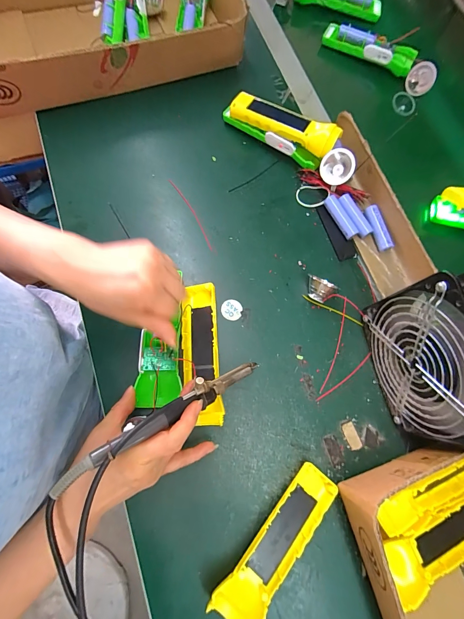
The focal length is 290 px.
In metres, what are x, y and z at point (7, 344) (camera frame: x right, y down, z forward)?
(-0.156, 0.025, 0.202)

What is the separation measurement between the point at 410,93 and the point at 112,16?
50.5cm

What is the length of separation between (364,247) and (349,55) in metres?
0.392

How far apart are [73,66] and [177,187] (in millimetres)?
207

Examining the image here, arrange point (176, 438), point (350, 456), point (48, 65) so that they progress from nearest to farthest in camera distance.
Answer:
point (176, 438) → point (350, 456) → point (48, 65)

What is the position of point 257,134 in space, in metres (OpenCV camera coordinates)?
(0.038, -0.259, 0.429)

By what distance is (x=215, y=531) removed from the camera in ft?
1.008

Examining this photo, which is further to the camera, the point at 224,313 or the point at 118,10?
the point at 118,10

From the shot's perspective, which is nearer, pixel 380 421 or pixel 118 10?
pixel 380 421

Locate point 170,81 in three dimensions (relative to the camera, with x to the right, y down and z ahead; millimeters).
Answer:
(-97, -358, 456)

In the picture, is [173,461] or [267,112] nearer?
[173,461]

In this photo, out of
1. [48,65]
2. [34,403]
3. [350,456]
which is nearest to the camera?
[34,403]

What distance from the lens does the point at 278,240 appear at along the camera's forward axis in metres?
0.405

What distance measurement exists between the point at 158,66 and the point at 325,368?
1.601 feet

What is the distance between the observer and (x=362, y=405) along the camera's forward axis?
35.3 centimetres

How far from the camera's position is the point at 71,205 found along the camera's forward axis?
398 mm

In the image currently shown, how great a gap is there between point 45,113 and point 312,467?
0.596m

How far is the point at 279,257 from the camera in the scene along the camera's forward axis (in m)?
0.399

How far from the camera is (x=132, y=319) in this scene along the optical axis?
25.0 centimetres

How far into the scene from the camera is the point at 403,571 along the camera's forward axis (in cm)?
28.3

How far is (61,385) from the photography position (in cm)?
24.7

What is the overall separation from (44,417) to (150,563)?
0.199 meters

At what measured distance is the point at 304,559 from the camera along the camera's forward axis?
0.307 meters
